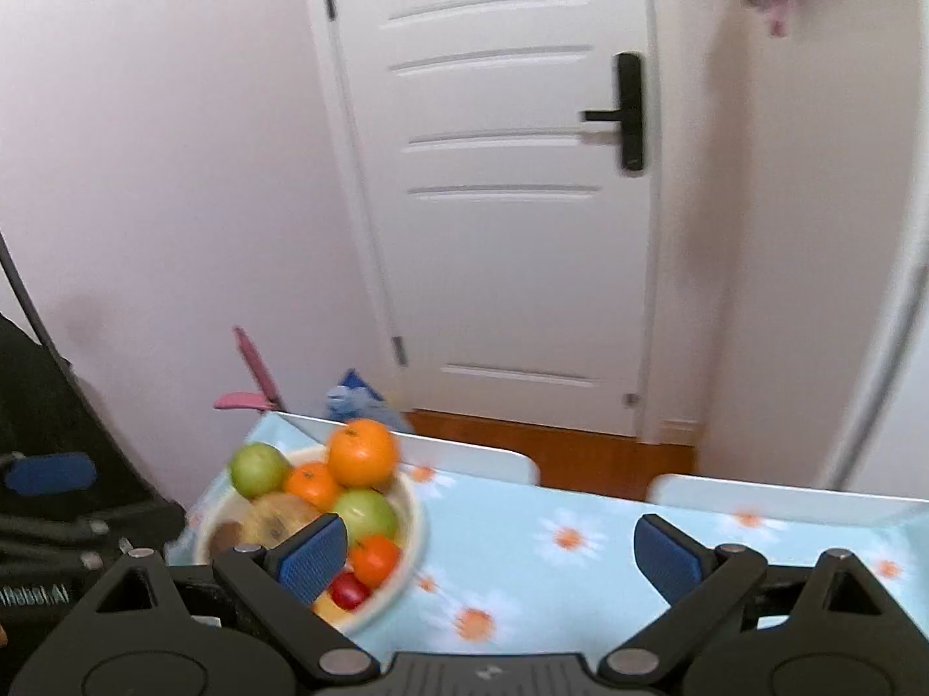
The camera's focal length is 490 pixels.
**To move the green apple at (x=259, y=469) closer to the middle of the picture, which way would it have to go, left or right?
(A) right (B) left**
A

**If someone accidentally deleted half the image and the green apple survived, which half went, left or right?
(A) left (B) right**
B

